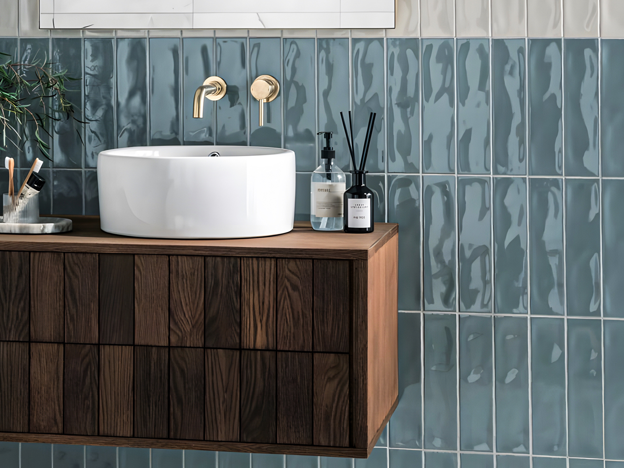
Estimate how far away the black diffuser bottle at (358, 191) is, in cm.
204.5
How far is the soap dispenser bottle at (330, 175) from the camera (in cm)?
210.2
